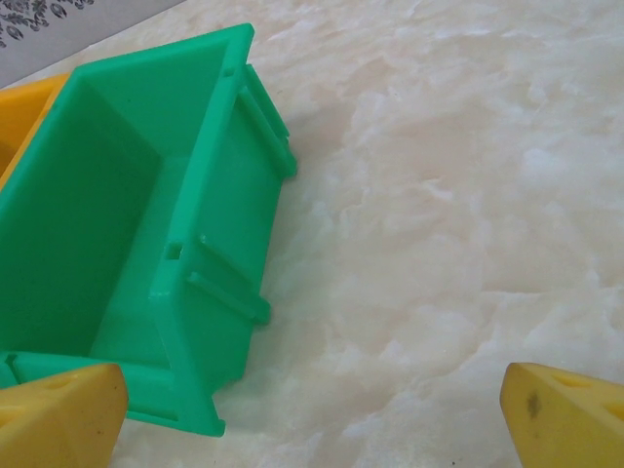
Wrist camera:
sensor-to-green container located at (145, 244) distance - 0.25 m
